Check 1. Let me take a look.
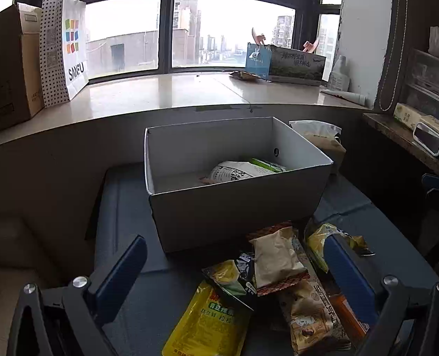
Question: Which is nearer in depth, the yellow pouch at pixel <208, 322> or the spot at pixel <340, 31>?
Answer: yellow pouch at pixel <208, 322>

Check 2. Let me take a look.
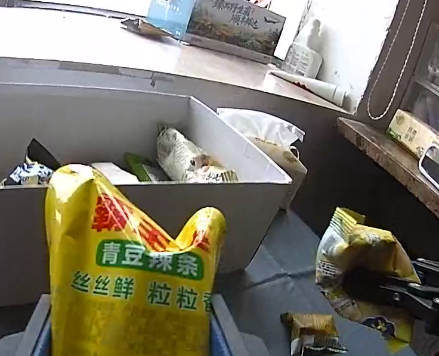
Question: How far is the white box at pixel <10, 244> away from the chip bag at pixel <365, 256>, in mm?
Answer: 237

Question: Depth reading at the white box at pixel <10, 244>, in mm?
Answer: 219

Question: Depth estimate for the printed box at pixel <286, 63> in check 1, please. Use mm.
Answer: 778

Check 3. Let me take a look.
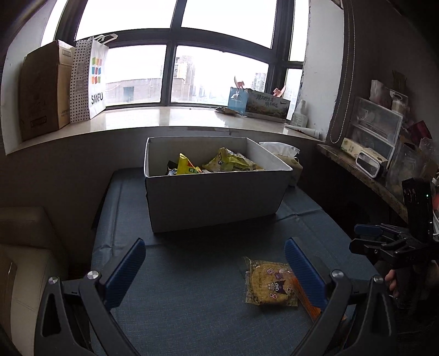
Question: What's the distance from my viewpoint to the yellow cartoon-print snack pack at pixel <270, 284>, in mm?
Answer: 218

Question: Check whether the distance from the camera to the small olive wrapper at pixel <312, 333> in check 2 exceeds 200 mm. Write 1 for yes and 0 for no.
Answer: 1

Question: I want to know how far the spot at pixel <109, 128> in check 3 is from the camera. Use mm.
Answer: 420

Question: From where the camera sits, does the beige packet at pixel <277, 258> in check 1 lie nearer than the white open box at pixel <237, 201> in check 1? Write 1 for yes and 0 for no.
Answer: 1

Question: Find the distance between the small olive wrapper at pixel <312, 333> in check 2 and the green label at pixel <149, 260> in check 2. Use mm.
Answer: 275

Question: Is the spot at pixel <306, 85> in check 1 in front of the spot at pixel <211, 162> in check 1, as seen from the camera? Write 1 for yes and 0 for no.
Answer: 0

